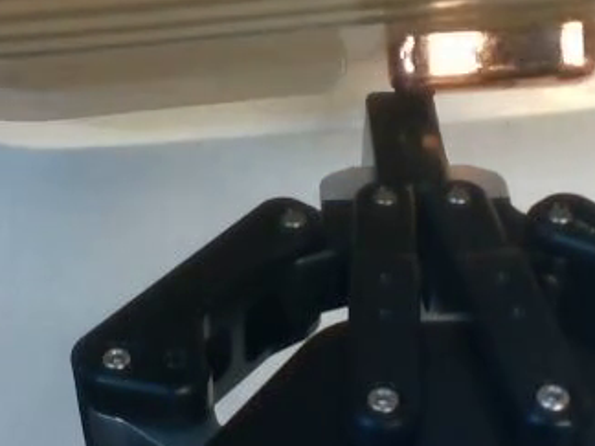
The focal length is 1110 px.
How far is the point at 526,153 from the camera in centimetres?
45.2

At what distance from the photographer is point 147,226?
18.59 inches

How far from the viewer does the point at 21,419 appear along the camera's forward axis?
50.2cm

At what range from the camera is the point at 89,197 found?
1.544ft

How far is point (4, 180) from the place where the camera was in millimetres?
472

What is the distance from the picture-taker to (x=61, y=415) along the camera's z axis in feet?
1.639

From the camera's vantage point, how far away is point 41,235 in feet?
1.565

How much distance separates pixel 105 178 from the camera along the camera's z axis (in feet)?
1.535

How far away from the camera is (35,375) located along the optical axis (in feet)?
1.624
